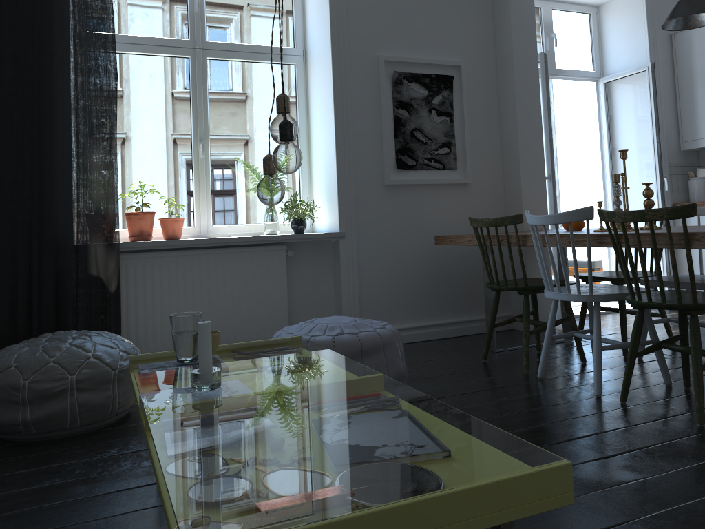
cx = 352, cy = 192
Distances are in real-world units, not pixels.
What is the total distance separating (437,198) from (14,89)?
268cm

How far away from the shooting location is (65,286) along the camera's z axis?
10.4 feet

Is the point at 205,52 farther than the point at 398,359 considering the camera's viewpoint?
Yes

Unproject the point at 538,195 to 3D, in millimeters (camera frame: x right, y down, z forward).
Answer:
(1340, 22, 4378)

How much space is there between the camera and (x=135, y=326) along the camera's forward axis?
3.47 meters

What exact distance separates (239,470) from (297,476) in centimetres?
85

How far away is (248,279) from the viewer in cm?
374

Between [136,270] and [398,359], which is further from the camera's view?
[136,270]

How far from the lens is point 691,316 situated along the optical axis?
2.35 metres

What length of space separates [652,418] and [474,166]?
234cm

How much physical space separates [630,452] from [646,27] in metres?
4.20

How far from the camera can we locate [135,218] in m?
3.64

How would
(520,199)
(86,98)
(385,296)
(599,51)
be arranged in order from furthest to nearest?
(599,51) → (520,199) → (385,296) → (86,98)

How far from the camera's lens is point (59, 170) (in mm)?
3213

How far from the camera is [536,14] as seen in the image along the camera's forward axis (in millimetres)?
25908

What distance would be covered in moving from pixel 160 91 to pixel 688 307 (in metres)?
3.30

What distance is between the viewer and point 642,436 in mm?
2176

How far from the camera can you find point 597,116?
18.4ft

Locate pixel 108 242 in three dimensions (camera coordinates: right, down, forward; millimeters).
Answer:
(-1316, 273, 3269)

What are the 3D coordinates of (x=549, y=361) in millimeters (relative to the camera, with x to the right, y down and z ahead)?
(1092, 943, 3368)

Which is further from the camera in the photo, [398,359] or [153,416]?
[153,416]

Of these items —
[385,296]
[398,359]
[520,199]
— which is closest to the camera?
[398,359]

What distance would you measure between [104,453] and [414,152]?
2.70 meters
